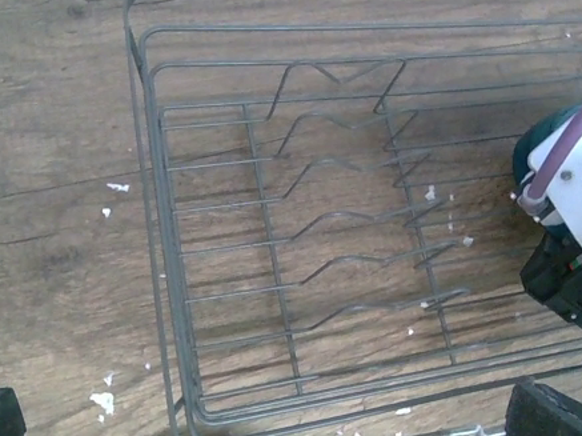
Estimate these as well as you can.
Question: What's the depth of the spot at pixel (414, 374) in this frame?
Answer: 14.3 in

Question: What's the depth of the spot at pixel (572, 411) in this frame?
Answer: 3.1 in

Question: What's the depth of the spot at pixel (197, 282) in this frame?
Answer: 13.7 in

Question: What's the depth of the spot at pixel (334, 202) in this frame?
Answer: 15.3 in

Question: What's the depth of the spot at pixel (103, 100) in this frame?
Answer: 14.5 in

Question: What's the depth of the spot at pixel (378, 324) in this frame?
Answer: 14.5 in

